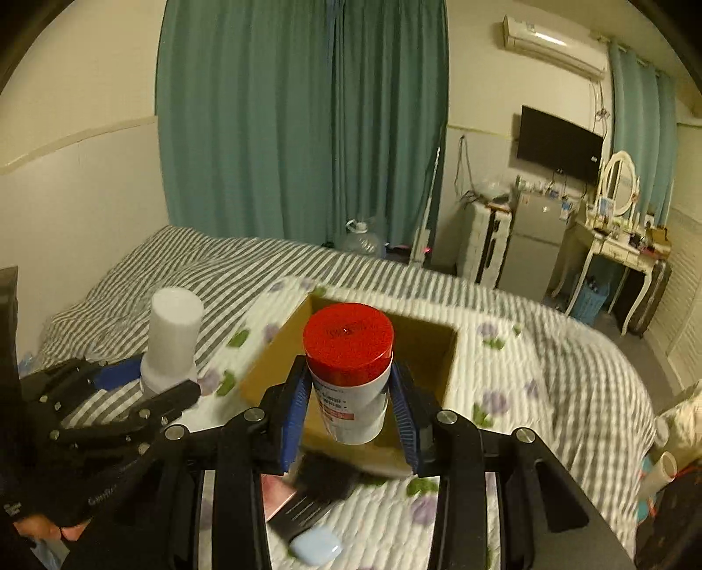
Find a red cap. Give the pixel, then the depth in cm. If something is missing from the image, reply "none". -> [349, 373], 9 cm
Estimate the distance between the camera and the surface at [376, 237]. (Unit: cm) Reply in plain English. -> 176 cm, roughly.
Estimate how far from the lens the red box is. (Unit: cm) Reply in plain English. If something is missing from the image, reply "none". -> none
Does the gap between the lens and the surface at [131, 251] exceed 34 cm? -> yes
